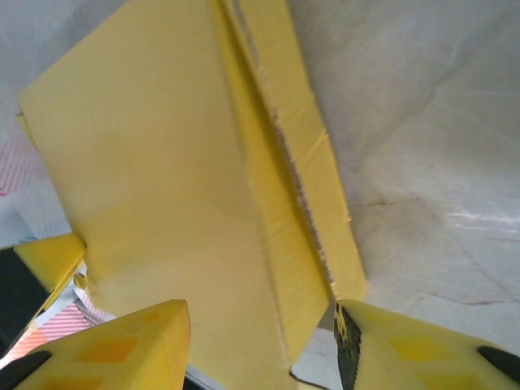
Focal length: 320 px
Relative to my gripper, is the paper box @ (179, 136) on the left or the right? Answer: left
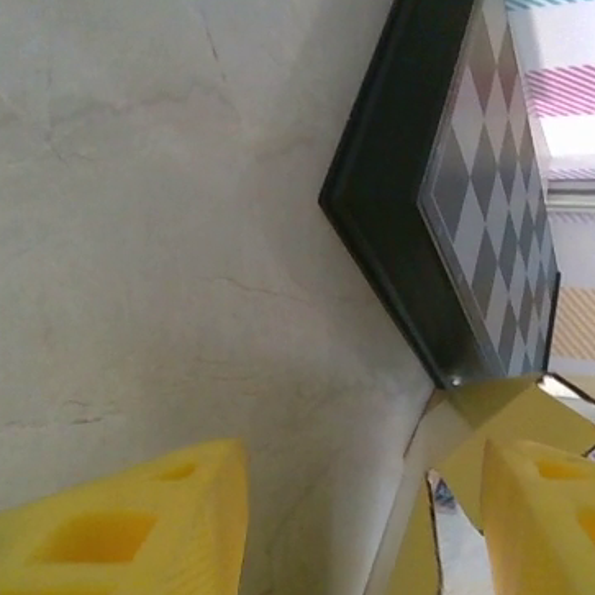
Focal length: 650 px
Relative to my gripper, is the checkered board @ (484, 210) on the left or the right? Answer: right
